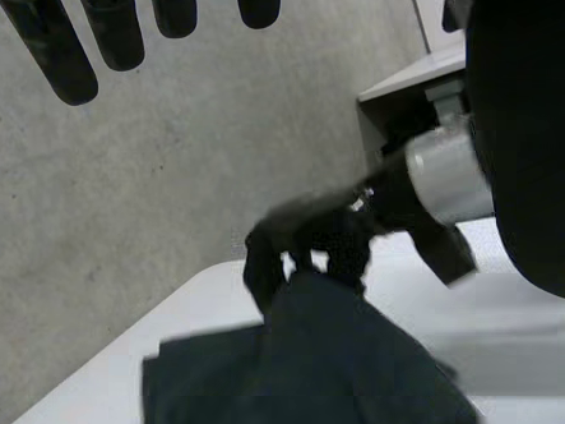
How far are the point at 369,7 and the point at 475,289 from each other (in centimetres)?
171.7

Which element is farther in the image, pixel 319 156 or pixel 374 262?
pixel 319 156

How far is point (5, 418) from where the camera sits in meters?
0.627

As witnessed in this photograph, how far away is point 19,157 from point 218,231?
425 millimetres

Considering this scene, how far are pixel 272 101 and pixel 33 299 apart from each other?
0.788 metres

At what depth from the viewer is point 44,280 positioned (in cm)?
70.1

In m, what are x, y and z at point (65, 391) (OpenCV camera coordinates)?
(-0.291, 0.241, 0.660)

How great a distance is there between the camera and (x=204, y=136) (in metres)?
1.043

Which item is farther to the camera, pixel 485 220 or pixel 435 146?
pixel 485 220

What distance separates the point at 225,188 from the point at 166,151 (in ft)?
0.561

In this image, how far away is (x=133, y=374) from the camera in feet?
2.070

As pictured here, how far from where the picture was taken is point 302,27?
1.486 m

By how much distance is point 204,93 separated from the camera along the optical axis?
1.066 m

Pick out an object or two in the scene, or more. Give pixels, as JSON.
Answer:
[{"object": "cloth", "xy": [297, 416]}]

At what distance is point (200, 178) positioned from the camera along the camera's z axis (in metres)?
1.014

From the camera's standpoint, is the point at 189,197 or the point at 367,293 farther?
the point at 189,197

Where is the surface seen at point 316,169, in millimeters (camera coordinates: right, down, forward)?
(97, -120, 1419)

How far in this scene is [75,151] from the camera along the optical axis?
0.781 meters
